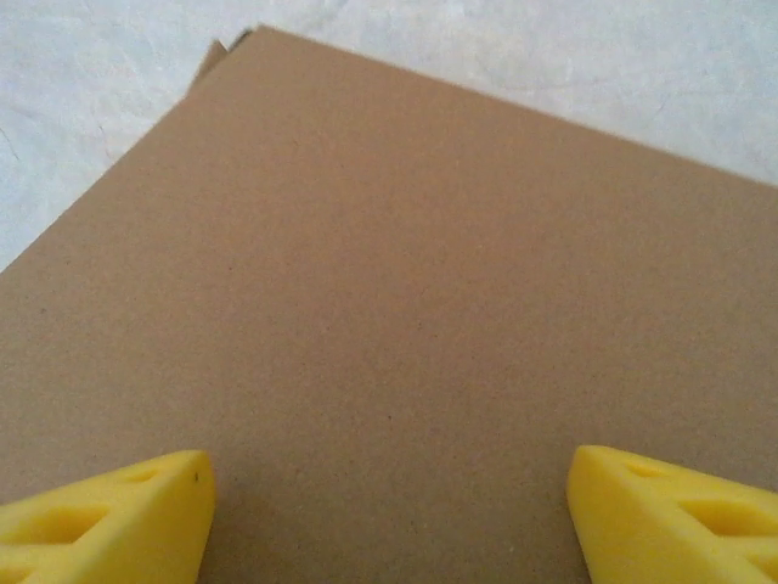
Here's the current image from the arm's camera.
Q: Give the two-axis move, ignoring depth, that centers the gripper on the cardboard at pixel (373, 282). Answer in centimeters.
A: Jog 0.4 centimetres to the left and 2.1 centimetres up.
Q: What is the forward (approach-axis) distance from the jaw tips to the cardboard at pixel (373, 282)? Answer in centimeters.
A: 4.4 centimetres forward.
